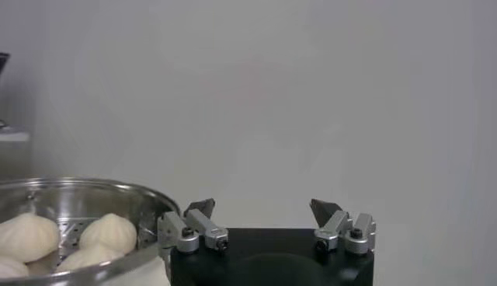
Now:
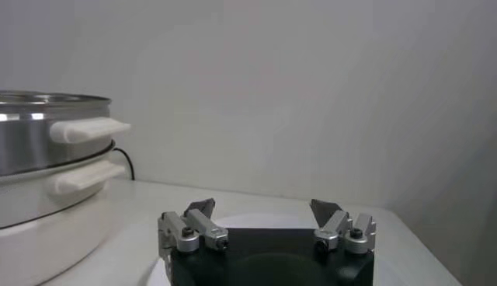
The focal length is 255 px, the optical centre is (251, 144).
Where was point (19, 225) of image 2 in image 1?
out of view
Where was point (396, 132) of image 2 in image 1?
out of view
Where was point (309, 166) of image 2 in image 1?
out of view
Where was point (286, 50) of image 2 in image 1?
[412, 172]
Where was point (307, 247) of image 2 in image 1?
on the gripper
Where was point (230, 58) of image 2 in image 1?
[332, 168]
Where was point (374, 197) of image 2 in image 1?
out of view
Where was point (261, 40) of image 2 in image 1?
[377, 153]
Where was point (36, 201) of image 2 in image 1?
out of view
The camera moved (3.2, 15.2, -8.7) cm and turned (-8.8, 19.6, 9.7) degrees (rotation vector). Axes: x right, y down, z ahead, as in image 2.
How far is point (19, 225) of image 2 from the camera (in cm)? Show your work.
In image 1: out of view, so can't triangulate
Estimated depth: about 27.4 cm
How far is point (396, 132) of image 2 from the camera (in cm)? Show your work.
In image 1: out of view, so can't triangulate
Estimated depth: about 56.0 cm
